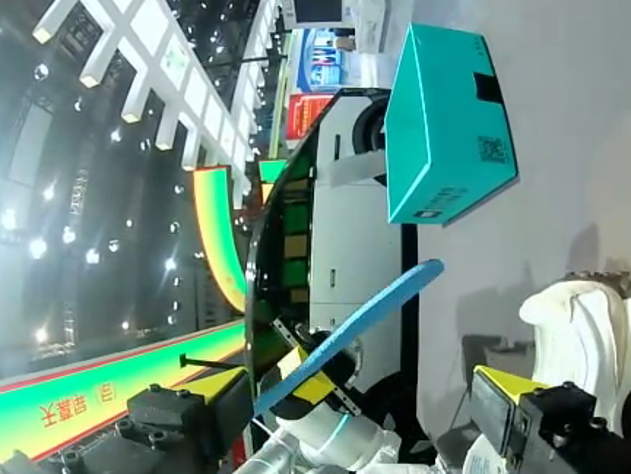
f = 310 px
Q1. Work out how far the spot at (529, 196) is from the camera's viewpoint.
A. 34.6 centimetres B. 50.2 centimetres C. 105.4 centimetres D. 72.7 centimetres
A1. A

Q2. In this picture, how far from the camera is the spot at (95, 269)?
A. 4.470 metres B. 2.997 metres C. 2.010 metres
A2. A

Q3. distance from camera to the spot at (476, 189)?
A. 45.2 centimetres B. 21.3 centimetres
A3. A

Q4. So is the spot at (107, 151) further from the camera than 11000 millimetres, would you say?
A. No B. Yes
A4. A

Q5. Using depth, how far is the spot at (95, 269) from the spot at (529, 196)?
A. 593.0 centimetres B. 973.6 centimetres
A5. A

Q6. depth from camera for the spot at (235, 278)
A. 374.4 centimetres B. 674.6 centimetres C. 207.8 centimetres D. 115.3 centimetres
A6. B

